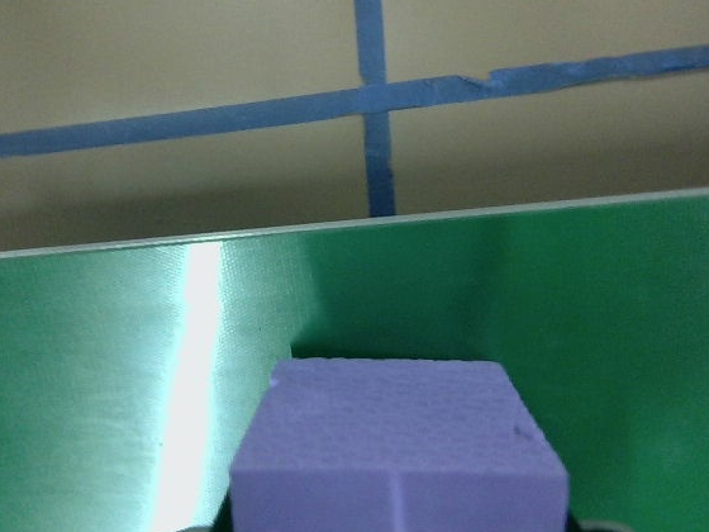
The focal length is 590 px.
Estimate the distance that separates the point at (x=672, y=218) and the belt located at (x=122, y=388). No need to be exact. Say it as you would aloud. Six inches
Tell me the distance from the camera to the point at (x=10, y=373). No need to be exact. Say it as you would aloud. Seven inches
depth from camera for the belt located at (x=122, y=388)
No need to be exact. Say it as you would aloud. Seven inches
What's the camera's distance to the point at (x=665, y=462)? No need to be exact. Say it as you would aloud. Six inches
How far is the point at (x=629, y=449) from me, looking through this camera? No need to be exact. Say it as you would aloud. Six inches
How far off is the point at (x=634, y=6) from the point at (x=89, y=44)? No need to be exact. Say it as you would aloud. Eight inches
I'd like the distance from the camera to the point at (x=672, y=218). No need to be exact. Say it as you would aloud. Six inches
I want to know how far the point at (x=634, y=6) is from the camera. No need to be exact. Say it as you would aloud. Eight inches
